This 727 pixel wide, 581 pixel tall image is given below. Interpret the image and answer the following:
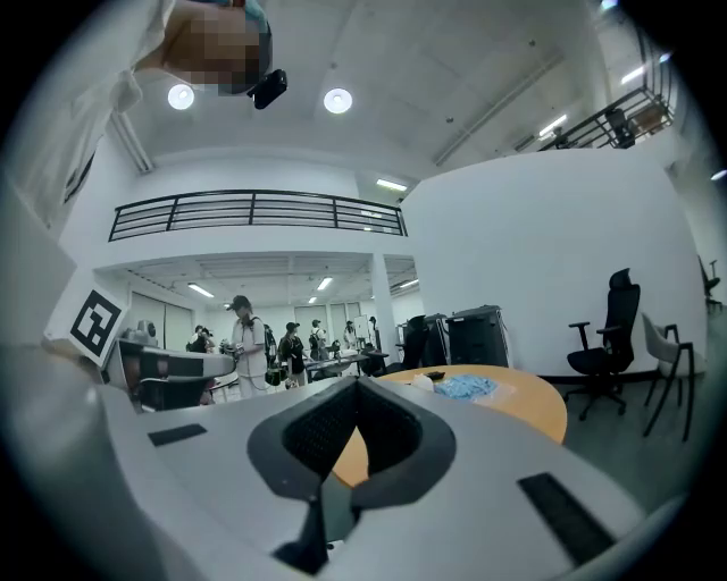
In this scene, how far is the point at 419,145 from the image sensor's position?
4.38 metres

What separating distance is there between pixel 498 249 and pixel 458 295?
0.90 meters

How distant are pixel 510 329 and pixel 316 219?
11.278 ft

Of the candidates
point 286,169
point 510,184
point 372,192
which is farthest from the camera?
point 372,192

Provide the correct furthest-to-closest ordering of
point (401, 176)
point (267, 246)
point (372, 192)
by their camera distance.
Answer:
point (372, 192), point (401, 176), point (267, 246)

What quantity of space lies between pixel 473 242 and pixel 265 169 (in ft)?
13.22

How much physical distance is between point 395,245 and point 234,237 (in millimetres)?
2793

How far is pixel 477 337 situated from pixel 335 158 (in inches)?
175.14

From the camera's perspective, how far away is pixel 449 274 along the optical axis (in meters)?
2.60

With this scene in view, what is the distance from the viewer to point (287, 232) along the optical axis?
2510 mm

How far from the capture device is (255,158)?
8.951 feet

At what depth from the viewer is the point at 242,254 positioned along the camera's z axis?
2227 mm

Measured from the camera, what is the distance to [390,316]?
2.85 metres

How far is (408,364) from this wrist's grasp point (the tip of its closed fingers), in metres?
1.91

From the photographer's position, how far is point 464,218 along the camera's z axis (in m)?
2.27

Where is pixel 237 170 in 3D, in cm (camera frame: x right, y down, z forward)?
(-248.6, -238.5, 253.1)

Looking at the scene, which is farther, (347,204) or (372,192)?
(372,192)

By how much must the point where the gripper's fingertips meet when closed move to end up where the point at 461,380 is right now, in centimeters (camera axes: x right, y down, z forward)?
(46.8, 37.0, 58.2)

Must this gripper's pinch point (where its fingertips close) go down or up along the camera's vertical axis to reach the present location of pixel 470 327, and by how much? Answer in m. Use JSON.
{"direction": "down", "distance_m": 0.337}

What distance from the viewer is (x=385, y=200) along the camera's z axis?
560.8cm

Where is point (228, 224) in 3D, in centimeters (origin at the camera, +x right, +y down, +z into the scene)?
(-226.3, -112.6, 234.5)

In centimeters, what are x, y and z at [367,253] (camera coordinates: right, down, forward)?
(7.0, -66.1, 299.0)

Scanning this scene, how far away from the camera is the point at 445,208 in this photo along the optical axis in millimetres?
2548

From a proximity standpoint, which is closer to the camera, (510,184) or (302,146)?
(510,184)

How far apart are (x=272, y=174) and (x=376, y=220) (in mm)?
2410

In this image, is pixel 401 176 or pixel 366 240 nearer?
pixel 366 240

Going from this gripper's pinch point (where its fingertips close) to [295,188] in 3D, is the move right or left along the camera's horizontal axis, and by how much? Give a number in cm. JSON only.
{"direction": "left", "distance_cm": 132.0}
